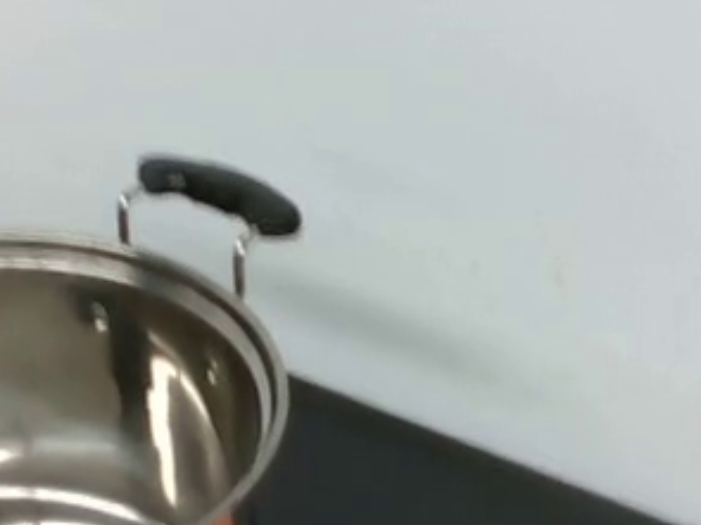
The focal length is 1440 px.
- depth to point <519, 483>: 0.65 m
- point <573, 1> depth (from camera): 0.59 m
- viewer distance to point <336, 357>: 0.73 m
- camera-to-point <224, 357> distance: 0.54 m
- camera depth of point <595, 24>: 0.59 m
